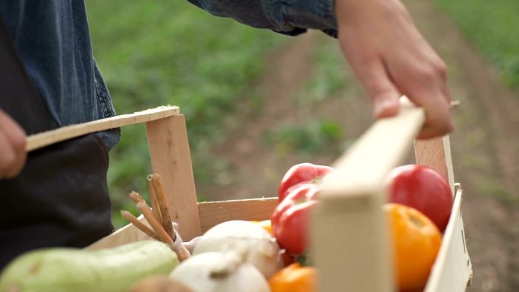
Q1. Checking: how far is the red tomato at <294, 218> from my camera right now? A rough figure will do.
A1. It's about 107 cm away.

